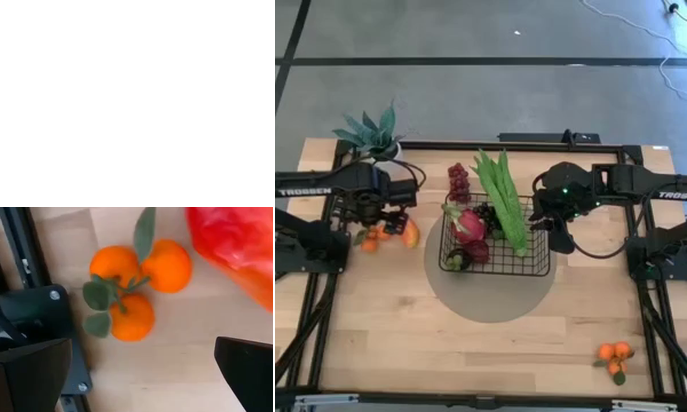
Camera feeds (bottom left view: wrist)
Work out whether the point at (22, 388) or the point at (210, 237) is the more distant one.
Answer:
point at (210, 237)
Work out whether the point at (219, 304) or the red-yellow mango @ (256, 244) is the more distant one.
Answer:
point at (219, 304)
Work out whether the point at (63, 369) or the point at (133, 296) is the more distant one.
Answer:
point at (133, 296)
